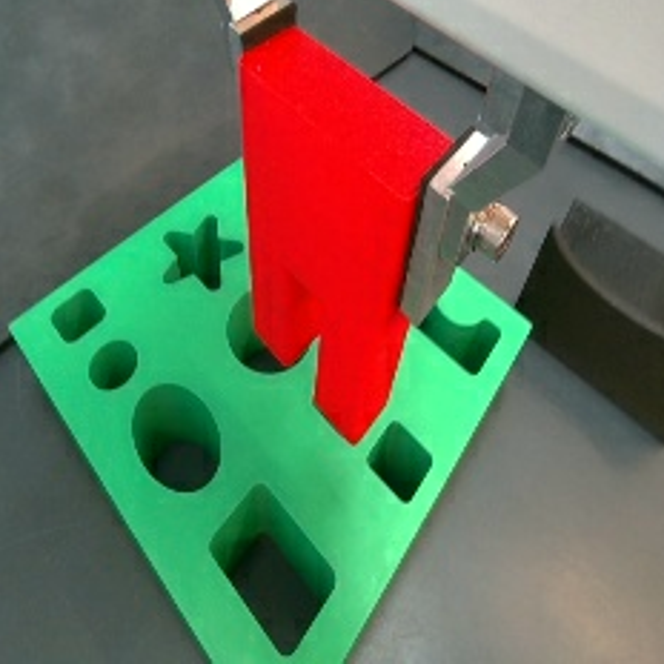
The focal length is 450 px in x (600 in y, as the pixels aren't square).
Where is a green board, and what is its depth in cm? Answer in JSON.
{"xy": [150, 356], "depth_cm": 26.2}
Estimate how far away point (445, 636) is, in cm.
23.9
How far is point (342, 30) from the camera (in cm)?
50.2
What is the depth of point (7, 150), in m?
0.316
